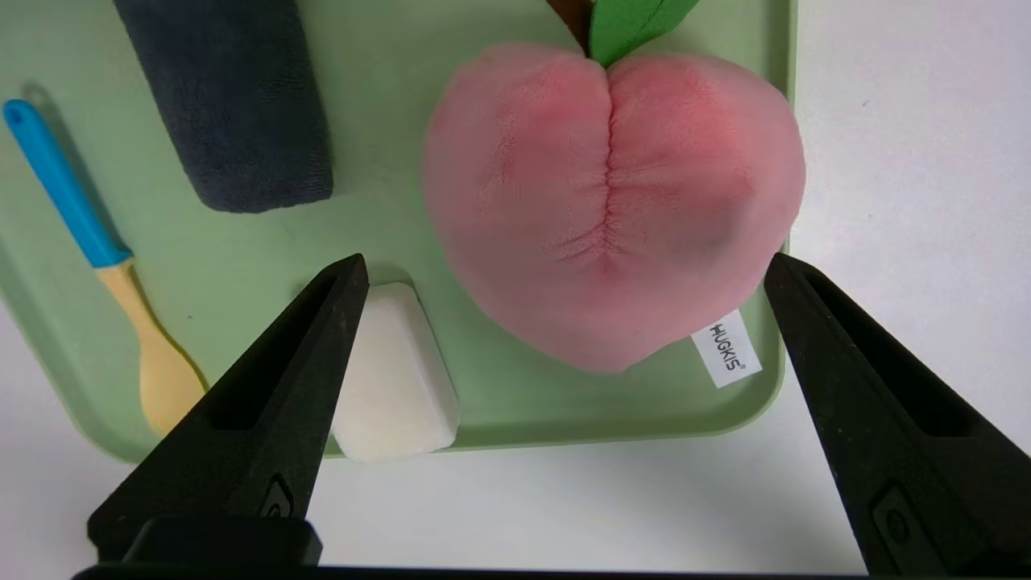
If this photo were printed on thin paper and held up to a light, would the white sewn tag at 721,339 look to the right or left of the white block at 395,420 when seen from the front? right
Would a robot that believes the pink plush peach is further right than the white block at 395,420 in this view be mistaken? no
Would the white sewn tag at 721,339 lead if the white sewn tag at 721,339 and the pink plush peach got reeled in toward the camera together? no
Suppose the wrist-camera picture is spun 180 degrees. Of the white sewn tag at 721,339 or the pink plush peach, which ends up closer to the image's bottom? the pink plush peach
